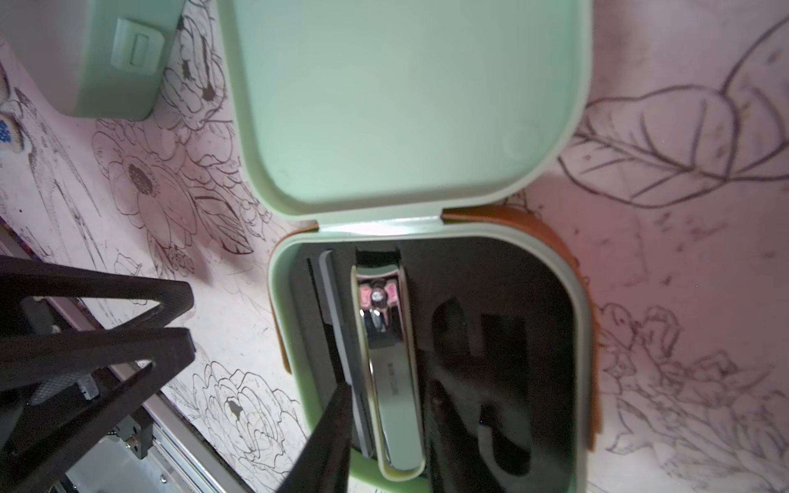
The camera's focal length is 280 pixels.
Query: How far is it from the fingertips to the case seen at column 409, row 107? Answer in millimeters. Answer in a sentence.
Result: The gap is 87 mm.
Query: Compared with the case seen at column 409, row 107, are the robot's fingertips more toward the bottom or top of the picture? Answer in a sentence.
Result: The robot's fingertips are closer to the bottom edge than the case seen at column 409, row 107.
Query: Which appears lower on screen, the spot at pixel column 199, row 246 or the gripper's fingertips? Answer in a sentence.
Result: The gripper's fingertips are lower in the photo.
